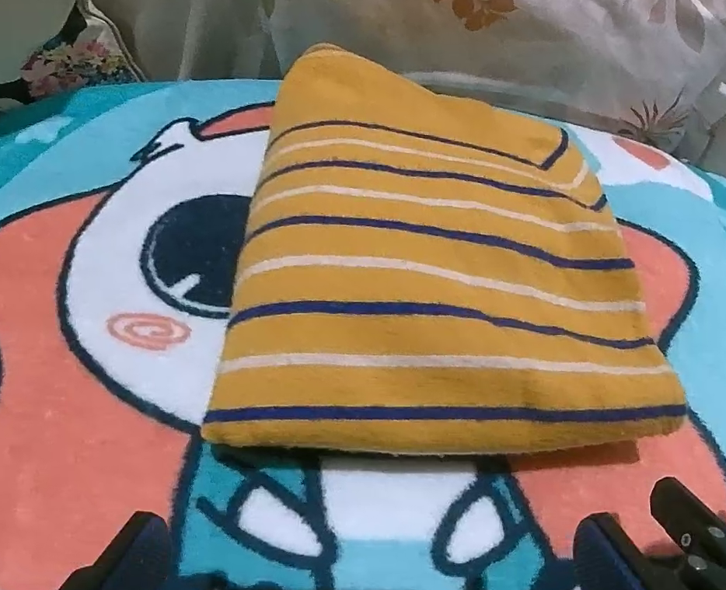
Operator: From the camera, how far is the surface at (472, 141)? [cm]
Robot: about 28 cm
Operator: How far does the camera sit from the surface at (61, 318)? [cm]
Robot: about 24 cm
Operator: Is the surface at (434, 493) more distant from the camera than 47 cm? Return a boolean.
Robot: false
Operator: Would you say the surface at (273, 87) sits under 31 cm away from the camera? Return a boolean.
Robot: false
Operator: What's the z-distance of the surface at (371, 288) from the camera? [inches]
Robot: about 8 in
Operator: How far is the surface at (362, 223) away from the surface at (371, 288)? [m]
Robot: about 0.03 m
